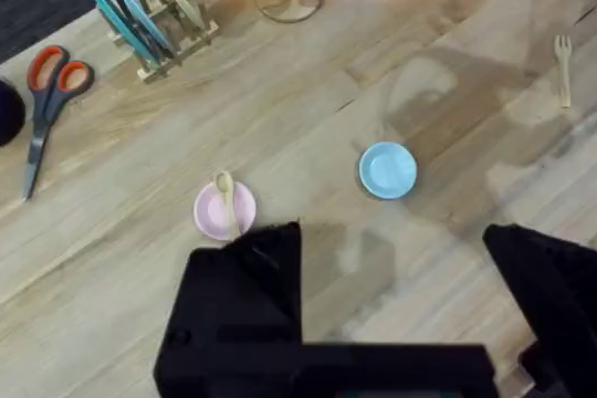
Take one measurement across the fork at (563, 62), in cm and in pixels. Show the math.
True size: about 11.3 cm
Opposite edges: (563, 35), (563, 107)
Size in the image = 107 - 35 = 72 px
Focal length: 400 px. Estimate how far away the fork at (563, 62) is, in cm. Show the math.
Depth = focal length * true size / size in the image = 400 * 11.3 / 72 = 62.8 cm
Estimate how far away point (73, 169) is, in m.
0.525
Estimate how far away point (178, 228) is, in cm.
52.4
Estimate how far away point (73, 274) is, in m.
0.505
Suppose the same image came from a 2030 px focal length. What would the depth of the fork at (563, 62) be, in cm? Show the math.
Depth = focal length * true size / size in the image = 2030 * 11.3 / 72 = 318.6 cm
